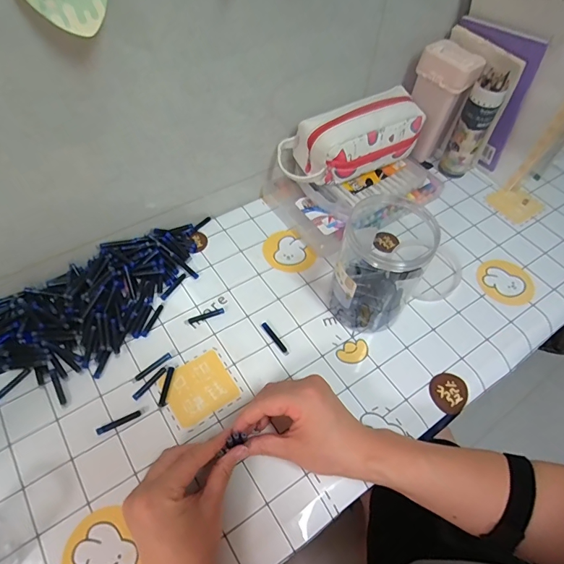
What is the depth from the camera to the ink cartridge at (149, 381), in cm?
46.9
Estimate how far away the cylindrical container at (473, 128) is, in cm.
66.0
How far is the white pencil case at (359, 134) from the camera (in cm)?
60.2
